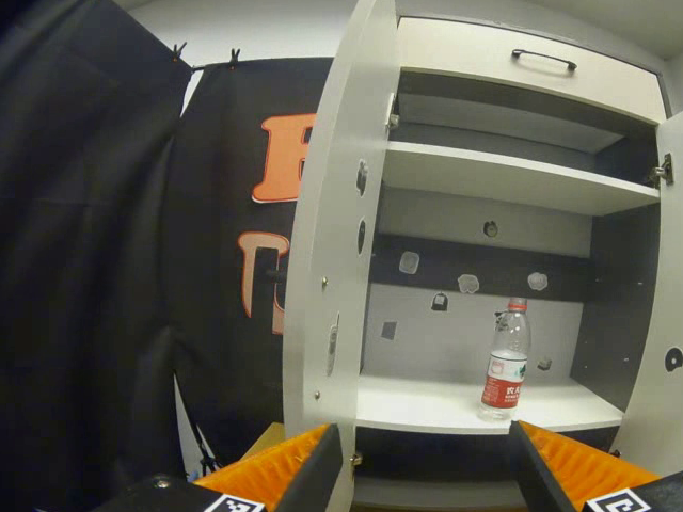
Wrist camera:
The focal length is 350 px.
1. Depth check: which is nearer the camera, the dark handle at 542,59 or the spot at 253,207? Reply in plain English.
The nearer one is the dark handle at 542,59.
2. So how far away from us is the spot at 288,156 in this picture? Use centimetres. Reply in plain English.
96.7 cm.
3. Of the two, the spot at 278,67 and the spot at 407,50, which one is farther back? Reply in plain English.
The spot at 278,67, by depth.
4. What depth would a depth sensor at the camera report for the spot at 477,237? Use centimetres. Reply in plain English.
71.0 cm or so.
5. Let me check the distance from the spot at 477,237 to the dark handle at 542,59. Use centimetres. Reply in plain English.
About 45.3 cm.
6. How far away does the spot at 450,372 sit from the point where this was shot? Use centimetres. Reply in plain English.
Close to 69.8 cm.
